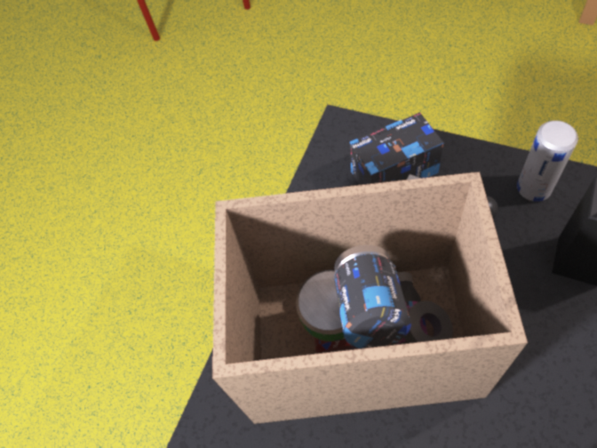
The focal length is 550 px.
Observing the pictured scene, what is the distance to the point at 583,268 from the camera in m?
0.732

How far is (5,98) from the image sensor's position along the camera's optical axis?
212.8cm

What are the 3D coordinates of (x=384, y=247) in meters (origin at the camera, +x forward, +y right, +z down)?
(0.731, 0.114, 0.031)

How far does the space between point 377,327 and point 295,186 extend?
1.225 ft

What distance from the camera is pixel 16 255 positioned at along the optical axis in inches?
69.64

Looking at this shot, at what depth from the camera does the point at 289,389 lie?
0.590 metres

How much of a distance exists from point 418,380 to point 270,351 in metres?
0.236

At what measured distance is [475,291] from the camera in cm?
64.4

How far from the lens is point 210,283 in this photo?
5.397 feet

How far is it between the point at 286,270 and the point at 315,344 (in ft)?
0.374

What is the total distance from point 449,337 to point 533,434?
0.155m

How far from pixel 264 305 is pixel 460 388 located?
0.968 ft

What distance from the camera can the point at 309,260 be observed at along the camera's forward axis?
748 millimetres

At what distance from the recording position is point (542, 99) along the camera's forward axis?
185.8 centimetres

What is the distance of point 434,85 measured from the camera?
1.940 meters

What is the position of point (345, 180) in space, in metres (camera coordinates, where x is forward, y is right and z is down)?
(0.896, 0.076, -0.070)

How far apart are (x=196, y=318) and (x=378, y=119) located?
0.890 m

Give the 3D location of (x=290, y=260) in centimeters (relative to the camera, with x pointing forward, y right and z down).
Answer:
(74.7, -1.0, 4.9)
